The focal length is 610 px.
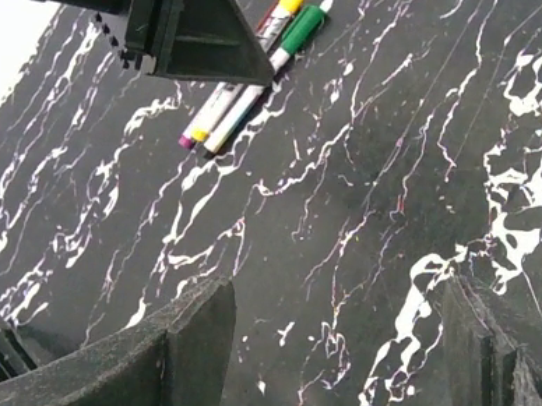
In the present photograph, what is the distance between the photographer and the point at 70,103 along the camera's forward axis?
628 mm

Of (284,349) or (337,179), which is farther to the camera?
(337,179)

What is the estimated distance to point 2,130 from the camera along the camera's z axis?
692 mm

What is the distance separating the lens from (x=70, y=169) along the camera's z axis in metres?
0.58

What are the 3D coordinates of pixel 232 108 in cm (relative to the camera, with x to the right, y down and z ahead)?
(-2.7, -7.0, 46.1)

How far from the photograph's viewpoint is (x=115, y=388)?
82mm

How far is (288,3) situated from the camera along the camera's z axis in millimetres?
470

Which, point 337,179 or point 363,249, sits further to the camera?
point 337,179

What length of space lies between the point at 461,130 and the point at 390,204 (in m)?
0.06

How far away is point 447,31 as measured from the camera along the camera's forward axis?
378 millimetres

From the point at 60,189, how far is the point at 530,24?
42.4 centimetres

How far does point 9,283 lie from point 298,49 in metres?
0.33

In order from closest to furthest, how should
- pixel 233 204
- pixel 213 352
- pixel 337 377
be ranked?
pixel 213 352
pixel 337 377
pixel 233 204

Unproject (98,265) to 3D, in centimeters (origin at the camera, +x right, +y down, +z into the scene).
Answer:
(-13.3, 5.0, 50.5)

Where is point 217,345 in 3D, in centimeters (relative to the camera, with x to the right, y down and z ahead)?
(-1.1, 3.1, 13.3)

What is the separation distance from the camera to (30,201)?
604 mm

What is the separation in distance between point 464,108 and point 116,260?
0.959ft

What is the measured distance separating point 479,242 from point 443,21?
15.6 centimetres

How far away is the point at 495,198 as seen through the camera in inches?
12.42

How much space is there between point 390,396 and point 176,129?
290mm

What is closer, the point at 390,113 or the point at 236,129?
the point at 390,113

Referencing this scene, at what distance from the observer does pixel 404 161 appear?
36.2 centimetres

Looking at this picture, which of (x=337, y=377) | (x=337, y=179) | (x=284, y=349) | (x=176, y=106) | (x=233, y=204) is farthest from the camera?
(x=176, y=106)
